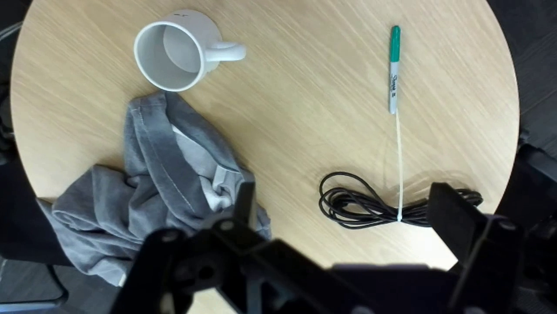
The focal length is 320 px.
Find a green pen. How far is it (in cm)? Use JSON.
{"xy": [394, 70], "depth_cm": 49.4}
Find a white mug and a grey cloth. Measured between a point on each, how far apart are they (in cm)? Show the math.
White mug: pixel (183, 52), depth: about 49.0 cm
Grey cloth: pixel (161, 175), depth: about 55.0 cm
Offset in the image plane: about 19.9 cm
Depth offset = 55.0 - 49.0 = 6.0 cm
Total distance = sqrt(offset in the image plane^2 + depth offset^2) = sqrt(19.9^2 + 6.0^2) = 20.8 cm
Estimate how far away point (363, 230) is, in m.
0.654
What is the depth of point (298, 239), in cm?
67.5
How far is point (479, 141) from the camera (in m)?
0.552
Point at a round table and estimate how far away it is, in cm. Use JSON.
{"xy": [296, 109], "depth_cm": 53.7}
